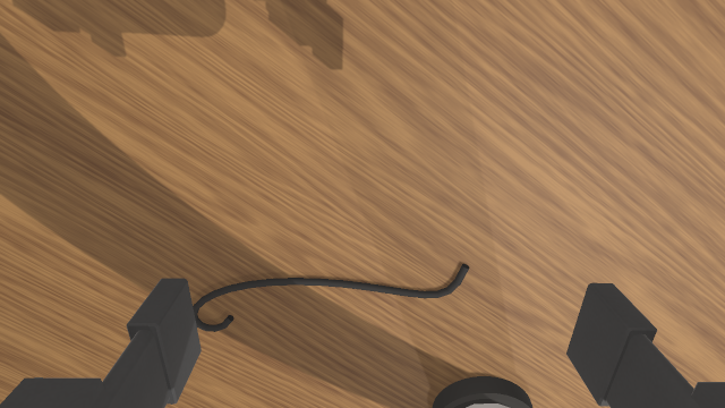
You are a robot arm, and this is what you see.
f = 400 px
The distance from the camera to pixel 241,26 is 9.2 inches.
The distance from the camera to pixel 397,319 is 12.8 inches.
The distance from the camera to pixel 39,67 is 9.9 inches.
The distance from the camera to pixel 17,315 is 13.8 inches.
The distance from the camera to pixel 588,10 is 8.6 inches.
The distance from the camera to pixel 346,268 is 12.0 inches.
